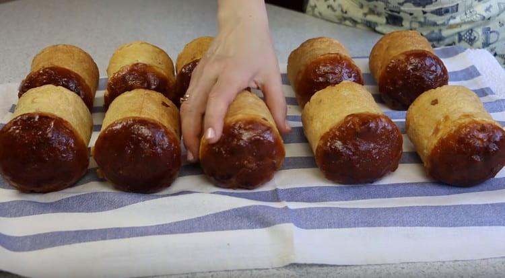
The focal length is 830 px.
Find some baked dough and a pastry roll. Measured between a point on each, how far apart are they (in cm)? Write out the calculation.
Baked dough: at (139, 143), depth ≈ 65.6 cm
Pastry roll: at (351, 134), depth ≈ 67.3 cm
Gap across the image ≈ 16.9 cm
Depth gap = 67.3 − 65.6 = 1.7 cm
Straight-line distance = √(gap across the image² + depth gap²) = √(16.9² + 1.7²) = 17.0 cm
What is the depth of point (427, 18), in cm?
91.8
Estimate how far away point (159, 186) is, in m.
0.675
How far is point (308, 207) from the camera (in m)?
0.657
